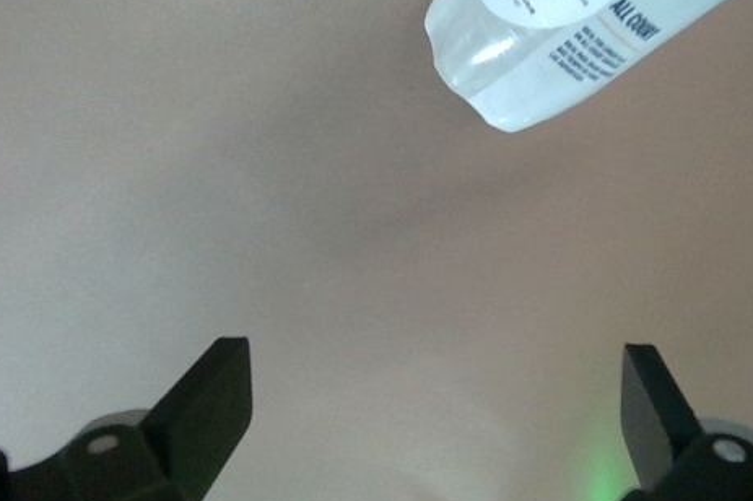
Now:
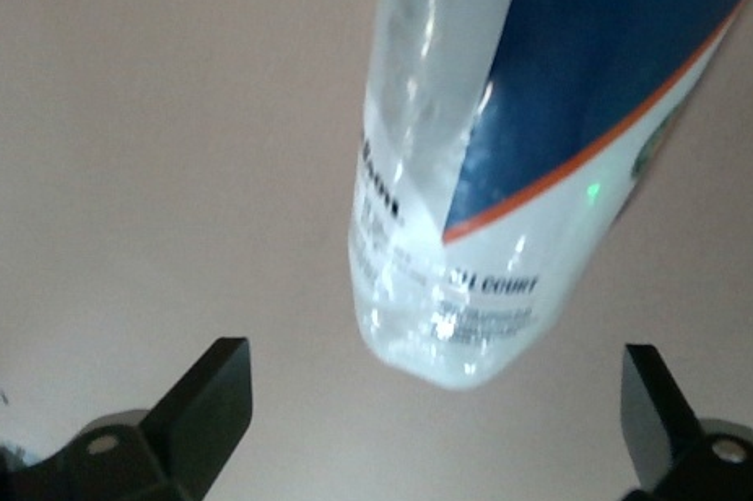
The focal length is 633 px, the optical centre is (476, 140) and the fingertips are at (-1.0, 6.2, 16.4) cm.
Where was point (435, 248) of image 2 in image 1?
out of view
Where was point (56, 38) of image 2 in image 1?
out of view
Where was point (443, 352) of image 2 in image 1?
[530, 83]
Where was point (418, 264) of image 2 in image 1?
out of view
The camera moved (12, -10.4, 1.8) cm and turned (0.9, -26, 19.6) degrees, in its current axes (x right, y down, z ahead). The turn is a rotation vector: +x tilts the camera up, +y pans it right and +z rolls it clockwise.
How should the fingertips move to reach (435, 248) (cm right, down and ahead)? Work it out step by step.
Match in image 1: out of view, so can't triangulate
Depth by eye ≈ 14.9 cm
Right of the camera = (x - centre x) × depth / focal length = (435 - 476) × 14.9 / 633 = -1.0 cm
Down from the camera = (y - centre y) × depth / focal length = (248 - 140) × 14.9 / 633 = 2.5 cm
Offset = (right, down, depth) - fingertips = (-1.0, 2.5, 14.9) - (-1.0, 6.2, 16.4) = (0.0, -3.7, -1.5) cm
Would closing now pinch that exact spot? no
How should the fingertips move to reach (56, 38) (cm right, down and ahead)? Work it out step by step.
Match in image 1: out of view, so can't triangulate
Depth by eye ≈ 27.2 cm
Right of the camera ≈ -18.3 cm
Down from the camera ≈ -4.4 cm
Offset = (right, down, depth) - fingertips = (-18.3, -4.4, 27.2) - (-1.0, 6.2, 16.4) = (-17.3, -10.6, 10.8) cm
Would closing now pinch that exact spot? no
